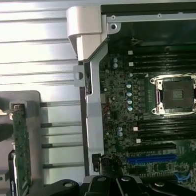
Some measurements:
Prompt: What's the distance from my viewpoint to the gpu at (x=21, y=146)?
Response: It's 30.7 cm away.

Prompt: Give me the depth of pixel (x=10, y=15).
Response: It's 37.3 cm away.

Prompt: Which of the two, pixel (x=36, y=44) or pixel (x=94, y=152), is further from the camera?
Response: Pixel (x=36, y=44).

Prompt: How far is the socket at (x=176, y=95) from where the picture was taken?
Response: 35.9 cm or so.

